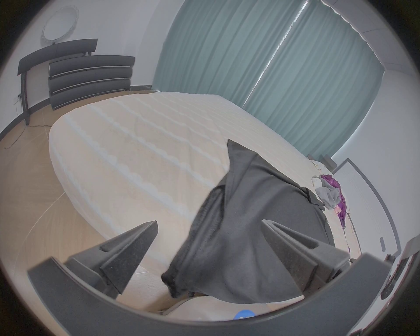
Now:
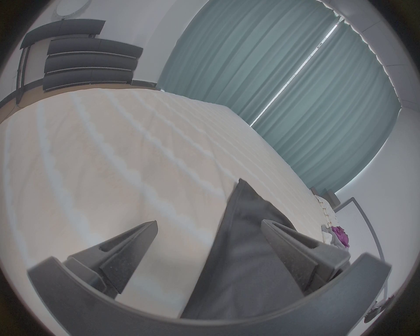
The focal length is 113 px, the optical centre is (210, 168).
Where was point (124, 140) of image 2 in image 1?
[172, 114]
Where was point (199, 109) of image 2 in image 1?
[198, 99]
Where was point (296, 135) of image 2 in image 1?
[283, 109]
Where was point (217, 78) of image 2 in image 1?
[206, 71]
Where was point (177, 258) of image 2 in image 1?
[205, 144]
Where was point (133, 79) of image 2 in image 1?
[131, 85]
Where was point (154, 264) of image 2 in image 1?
[198, 143]
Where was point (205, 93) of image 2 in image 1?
[197, 87]
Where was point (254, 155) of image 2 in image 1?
[241, 123]
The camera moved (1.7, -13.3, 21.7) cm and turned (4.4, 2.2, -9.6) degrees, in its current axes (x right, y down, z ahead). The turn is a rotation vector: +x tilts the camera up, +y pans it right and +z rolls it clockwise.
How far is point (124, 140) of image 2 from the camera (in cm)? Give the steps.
In image 1: (172, 114)
Lens distortion: too large to triangulate
Estimated depth ≈ 14.1 cm
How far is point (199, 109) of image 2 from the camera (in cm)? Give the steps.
In image 1: (198, 99)
Lens distortion: too large to triangulate
Estimated depth ≈ 45.2 cm
